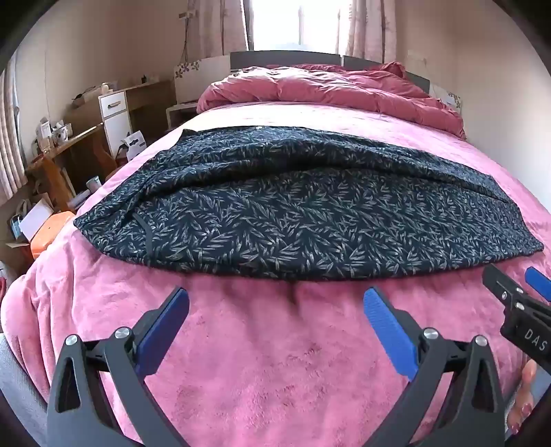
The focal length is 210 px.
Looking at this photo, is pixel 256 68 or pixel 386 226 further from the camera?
pixel 256 68

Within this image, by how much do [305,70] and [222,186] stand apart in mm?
1498

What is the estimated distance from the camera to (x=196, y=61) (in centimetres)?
130.2

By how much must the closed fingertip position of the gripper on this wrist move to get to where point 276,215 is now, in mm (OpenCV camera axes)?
(2, -49, 78)

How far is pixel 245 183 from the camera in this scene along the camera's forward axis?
248mm

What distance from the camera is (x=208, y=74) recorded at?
1.378m

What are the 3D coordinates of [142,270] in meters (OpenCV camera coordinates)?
(-0.123, 0.038, 0.167)

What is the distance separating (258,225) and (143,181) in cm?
20.1

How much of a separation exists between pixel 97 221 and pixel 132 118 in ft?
5.159

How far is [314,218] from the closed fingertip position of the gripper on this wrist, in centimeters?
9.9

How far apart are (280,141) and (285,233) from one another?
147mm

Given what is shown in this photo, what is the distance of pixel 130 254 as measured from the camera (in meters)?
0.166

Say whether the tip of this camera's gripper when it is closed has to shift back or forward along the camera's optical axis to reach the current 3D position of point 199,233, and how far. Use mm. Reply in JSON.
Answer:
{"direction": "forward", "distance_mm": 54}

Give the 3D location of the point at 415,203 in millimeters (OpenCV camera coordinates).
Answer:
(185, -35, 232)

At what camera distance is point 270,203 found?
221 millimetres

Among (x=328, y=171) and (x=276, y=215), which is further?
(x=328, y=171)

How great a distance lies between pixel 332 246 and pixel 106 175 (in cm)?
138.5

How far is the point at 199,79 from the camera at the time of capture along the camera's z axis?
140.1 centimetres

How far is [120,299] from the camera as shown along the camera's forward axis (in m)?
0.137

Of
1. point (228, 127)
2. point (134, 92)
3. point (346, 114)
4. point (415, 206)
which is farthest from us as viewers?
point (134, 92)

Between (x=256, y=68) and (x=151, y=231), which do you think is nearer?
(x=151, y=231)

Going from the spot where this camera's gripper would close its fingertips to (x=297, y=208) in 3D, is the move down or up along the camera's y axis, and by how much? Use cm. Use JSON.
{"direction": "up", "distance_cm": 5.7}

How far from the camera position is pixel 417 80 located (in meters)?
1.355

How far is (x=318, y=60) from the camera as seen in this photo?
1.328 m

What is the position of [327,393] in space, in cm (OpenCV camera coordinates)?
(3.0, 9.2, 9.0)

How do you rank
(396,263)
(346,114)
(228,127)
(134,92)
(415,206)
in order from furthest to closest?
1. (134,92)
2. (346,114)
3. (228,127)
4. (415,206)
5. (396,263)

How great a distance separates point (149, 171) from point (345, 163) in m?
0.297
